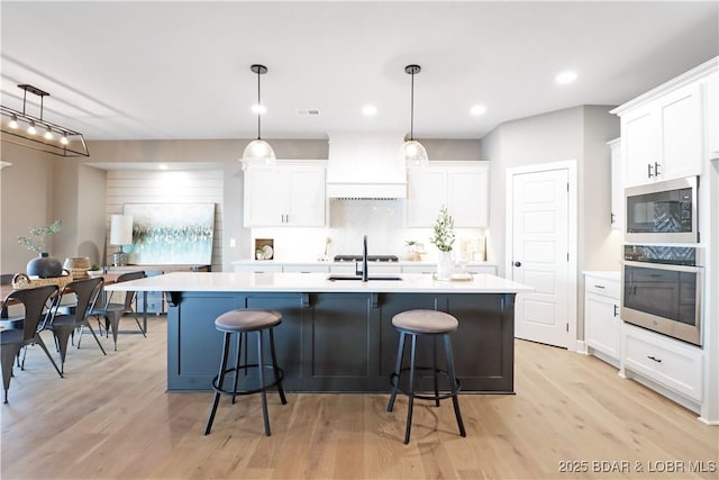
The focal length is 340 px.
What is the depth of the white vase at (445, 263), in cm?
289.1
